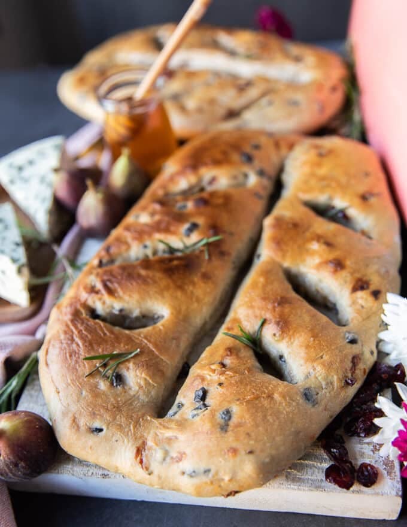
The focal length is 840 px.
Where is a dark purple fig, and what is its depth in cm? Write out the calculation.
Location: (99, 211)
Opposite edges: (96, 236), (102, 187)
Span in the image = √((102 - 96)² + (236 - 187)²) = 49 px
Physical span ≈ 4.5 cm
Depth = focal length · physical span / span in the image = 840 · 4.5 / 49 = 77.1 cm
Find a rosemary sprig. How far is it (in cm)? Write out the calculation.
Location: (353, 100)
Opposite edges: (348, 42), (355, 139)
Span in the image = √((355 - 348)² + (139 - 42)²) = 97 px
Physical span ≈ 10.3 cm
Depth = focal length · physical span / span in the image = 840 · 10.3 / 97 = 89.2 cm
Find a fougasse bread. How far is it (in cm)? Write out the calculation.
Location: (189, 292)
Opposite edges: (96, 463), (368, 148)
Span in the image = √((368 - 96)² + (463 - 148)²) = 416 px
Physical span ≈ 32.1 cm
Depth = focal length · physical span / span in the image = 840 · 32.1 / 416 = 64.8 cm
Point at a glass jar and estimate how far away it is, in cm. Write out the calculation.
Location: (136, 121)
Opposite edges: (114, 74), (158, 170)
Span in the image = √((158 - 114)² + (170 - 74)²) = 106 px
Physical span ≈ 10.3 cm
Depth = focal length · physical span / span in the image = 840 · 10.3 / 106 = 81.6 cm
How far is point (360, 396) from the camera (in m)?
0.608
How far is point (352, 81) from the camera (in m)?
0.919
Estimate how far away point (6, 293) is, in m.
0.725
